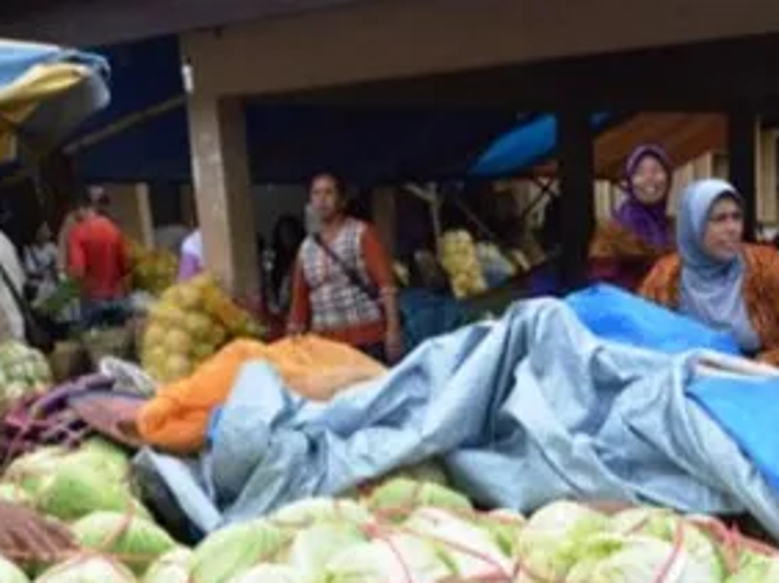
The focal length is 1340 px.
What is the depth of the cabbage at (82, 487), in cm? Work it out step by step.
Edge pixels: (35, 497), (128, 487)
True size ≈ 21.6 cm
Size in the image = √((128 − 35)² + (497 − 487)²) = 94 px
Distance = focal length × true size / size in the image = 1340 × 21.6 / 94 = 307.9 cm
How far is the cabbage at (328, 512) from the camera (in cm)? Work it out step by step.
Edge pixels: (269, 516), (367, 510)
True size ≈ 19.3 cm
Size in the image = √((367 − 269)² + (516 − 510)²) = 98 px
Distance = focal length × true size / size in the image = 1340 × 19.3 / 98 = 263.9 cm
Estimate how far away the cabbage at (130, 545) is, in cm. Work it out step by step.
Edge pixels: (77, 519), (162, 554)
True size ≈ 19.4 cm
Size in the image = √((162 − 77)² + (554 − 519)²) = 92 px
Distance = focal length × true size / size in the image = 1340 × 19.4 / 92 = 282.6 cm
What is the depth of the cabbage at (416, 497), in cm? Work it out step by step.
Edge pixels: (366, 503), (466, 498)
True size ≈ 21.8 cm
Size in the image = √((466 − 366)² + (503 − 498)²) = 100 px
Distance = focal length × true size / size in the image = 1340 × 21.8 / 100 = 292.1 cm
